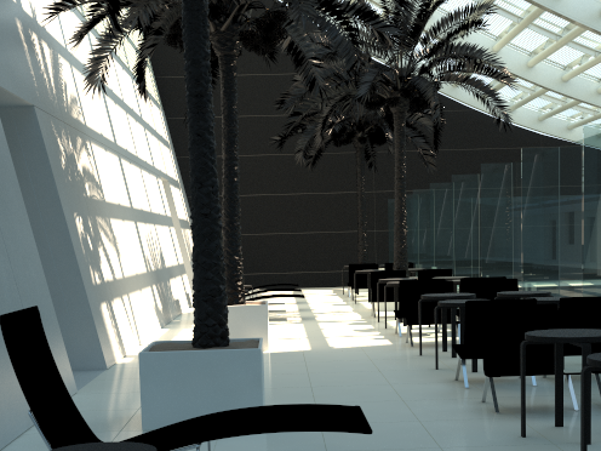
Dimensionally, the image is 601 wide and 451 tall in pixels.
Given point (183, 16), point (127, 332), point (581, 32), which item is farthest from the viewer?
point (581, 32)

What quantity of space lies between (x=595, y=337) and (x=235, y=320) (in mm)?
7746

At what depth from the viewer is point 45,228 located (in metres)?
12.9

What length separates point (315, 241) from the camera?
33804mm

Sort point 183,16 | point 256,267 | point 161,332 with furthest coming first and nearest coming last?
1. point 256,267
2. point 161,332
3. point 183,16

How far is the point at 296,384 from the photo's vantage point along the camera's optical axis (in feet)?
36.2

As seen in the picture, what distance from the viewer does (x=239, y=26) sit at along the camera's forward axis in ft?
48.8

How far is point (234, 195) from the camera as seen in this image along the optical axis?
14.9 m

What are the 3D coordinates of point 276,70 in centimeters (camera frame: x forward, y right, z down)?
(3385, -74, -474)

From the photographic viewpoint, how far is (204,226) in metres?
9.09

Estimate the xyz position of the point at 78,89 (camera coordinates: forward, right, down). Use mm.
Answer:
(16882, -3461, -2087)

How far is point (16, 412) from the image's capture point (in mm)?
8519

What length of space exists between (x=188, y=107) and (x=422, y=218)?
17.0 metres

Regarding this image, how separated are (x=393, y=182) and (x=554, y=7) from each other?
13.1 metres

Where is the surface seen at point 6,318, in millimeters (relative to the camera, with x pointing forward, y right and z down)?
(5860, -1634, 517)

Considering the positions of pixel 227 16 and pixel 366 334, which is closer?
pixel 227 16

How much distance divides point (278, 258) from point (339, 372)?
21851 mm

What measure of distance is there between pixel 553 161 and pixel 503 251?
10.1ft

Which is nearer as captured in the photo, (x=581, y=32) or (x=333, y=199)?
(x=581, y=32)

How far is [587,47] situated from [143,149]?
10249mm

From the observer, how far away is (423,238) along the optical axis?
84.2 feet

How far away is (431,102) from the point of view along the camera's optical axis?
20503 millimetres

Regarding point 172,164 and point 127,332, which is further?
point 172,164
